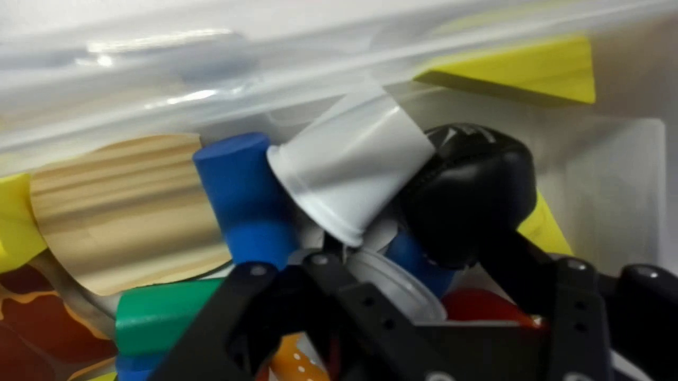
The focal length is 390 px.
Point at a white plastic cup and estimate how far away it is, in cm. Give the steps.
Position in the image: (353, 159)
Opposite edges: (300, 209), (406, 112)
Size in the image = √((406 - 300)² + (209 - 112)²) = 144 px
True size ≈ 4.9 cm
Depth = focal length × true size / size in the image = 390 × 4.9 / 144 = 13.3 cm
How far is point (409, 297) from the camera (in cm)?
13.8
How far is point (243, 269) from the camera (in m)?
0.12
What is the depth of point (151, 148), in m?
0.16
